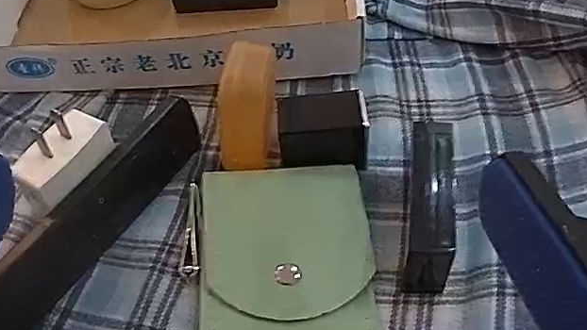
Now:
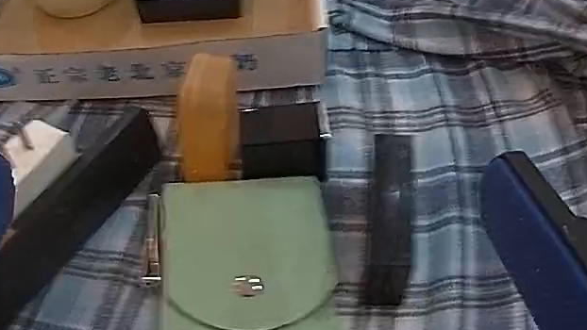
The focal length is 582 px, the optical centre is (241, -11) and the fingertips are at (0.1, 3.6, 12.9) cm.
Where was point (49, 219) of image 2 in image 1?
[87, 209]
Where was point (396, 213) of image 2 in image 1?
[435, 201]
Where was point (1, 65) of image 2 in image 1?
[36, 55]
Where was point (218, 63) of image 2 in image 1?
[258, 52]
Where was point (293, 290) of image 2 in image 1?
[332, 279]
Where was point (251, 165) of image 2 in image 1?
[288, 153]
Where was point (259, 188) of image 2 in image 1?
[297, 176]
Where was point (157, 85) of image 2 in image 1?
[195, 74]
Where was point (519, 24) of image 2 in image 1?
[554, 12]
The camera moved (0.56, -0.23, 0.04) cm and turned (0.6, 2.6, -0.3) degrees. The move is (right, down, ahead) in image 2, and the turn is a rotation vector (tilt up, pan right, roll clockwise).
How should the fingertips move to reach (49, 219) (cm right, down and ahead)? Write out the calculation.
Match in image 1: (87, 209)
Lens distortion: too large to triangulate
Estimated depth ≈ 22.2 cm
Right of the camera ≈ -8.1 cm
Down from the camera ≈ 9.7 cm
From the fingertips = (right, down, depth) - fingertips = (-8.1, 9.7, 22.2) - (0.1, 3.6, 12.9) = (-8.2, 6.1, 9.3) cm
Between the fingers? no
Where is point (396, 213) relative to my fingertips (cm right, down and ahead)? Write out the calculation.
Match in image 1: (435, 201)
Lens distortion: too large to triangulate
Estimated depth ≈ 20.6 cm
Right of the camera ≈ 5.9 cm
Down from the camera ≈ 8.6 cm
From the fingertips = (right, down, depth) - fingertips = (5.9, 8.6, 20.6) - (0.1, 3.6, 12.9) = (5.8, 5.0, 7.7) cm
Between the fingers? no
